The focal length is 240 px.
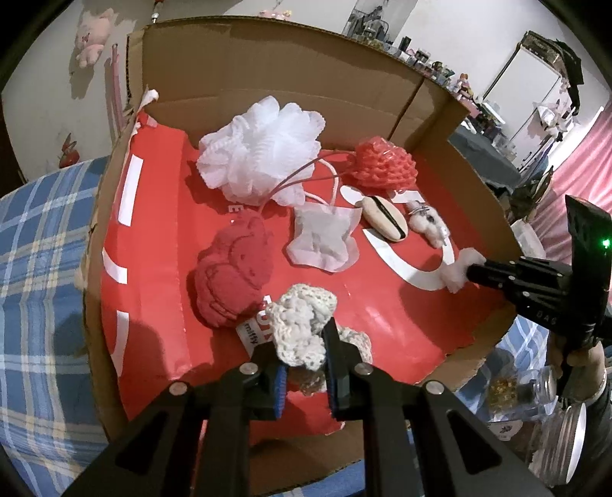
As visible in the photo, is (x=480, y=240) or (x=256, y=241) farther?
(x=480, y=240)

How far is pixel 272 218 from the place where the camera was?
18.2 cm

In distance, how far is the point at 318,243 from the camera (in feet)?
0.551

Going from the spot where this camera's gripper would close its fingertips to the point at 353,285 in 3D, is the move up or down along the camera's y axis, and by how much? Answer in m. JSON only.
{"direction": "up", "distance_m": 0.020}

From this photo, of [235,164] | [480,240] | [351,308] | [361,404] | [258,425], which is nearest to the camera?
[361,404]

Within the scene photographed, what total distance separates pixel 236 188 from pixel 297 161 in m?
0.046

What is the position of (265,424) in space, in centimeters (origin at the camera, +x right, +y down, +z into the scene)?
(-2.3, 8.8, 10.6)

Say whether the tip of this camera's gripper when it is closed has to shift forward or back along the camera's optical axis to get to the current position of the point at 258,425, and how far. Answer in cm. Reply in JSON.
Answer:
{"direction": "back", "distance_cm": 2.5}

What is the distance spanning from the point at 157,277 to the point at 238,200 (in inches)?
3.26

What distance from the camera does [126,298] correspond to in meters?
0.093

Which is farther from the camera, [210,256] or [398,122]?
[398,122]

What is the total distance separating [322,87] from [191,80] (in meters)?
0.120

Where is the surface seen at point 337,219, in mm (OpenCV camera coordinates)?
(24, -36, 181)

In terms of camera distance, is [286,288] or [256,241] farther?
[286,288]

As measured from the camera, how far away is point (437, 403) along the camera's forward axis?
0.187 feet

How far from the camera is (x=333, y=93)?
187mm

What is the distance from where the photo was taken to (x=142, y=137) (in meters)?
0.128

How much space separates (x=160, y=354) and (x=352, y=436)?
0.355 ft

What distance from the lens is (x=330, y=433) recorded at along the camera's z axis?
107mm

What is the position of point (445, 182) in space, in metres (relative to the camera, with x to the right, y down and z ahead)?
(0.190, -0.114, 0.268)

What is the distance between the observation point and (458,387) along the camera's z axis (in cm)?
11.4

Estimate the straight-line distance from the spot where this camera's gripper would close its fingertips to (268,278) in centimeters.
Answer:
3.6

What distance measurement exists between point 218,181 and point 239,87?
0.094 metres

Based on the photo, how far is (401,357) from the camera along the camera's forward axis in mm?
155

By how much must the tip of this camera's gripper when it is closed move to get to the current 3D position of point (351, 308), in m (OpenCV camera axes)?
(0.032, -0.004, 0.033)

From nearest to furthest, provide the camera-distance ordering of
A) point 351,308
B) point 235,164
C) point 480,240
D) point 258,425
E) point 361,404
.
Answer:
point 361,404
point 258,425
point 235,164
point 351,308
point 480,240

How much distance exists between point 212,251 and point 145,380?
0.253ft
